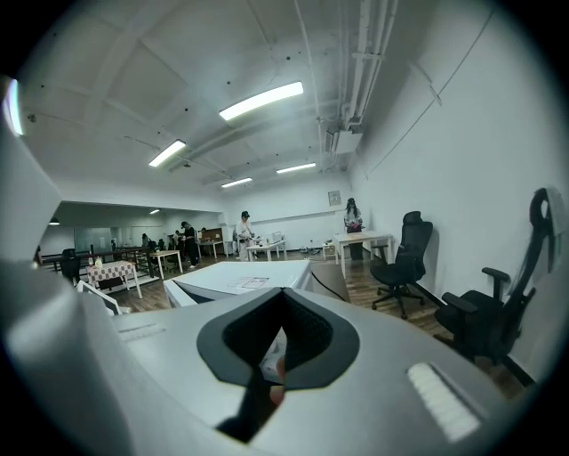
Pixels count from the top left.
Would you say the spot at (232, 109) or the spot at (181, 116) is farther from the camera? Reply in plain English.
I'd go with the spot at (181, 116).
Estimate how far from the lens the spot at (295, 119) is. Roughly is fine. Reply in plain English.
8 feet or so.
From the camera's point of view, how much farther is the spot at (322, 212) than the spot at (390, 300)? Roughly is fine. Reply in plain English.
Around 12 feet deeper.
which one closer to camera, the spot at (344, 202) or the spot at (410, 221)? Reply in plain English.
Closer: the spot at (410, 221)
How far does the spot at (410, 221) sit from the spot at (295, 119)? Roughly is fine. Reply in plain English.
I get 9 feet.
